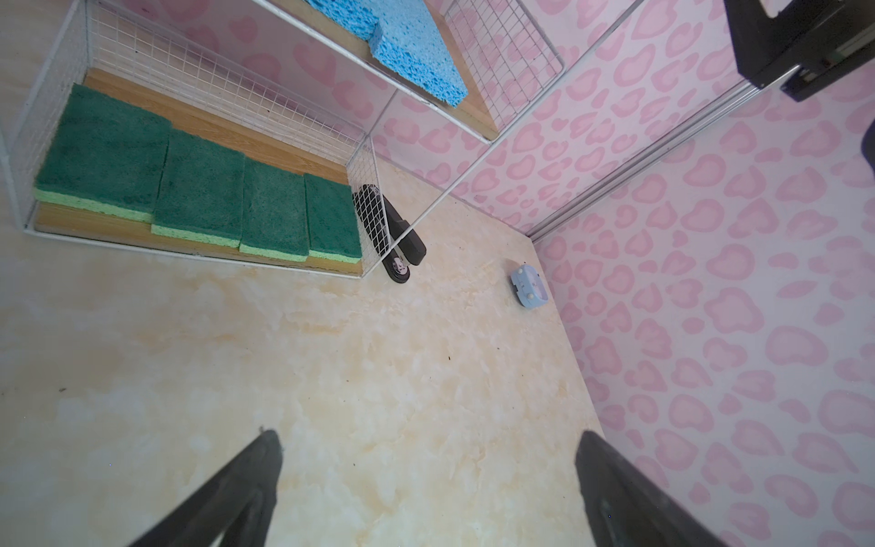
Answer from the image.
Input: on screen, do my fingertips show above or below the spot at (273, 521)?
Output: above
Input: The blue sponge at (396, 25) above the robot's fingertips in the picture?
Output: yes
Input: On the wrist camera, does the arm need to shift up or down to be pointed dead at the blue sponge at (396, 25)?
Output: up
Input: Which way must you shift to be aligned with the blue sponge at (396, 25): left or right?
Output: left
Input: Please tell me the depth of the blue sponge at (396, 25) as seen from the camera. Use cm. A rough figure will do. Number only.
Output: 20
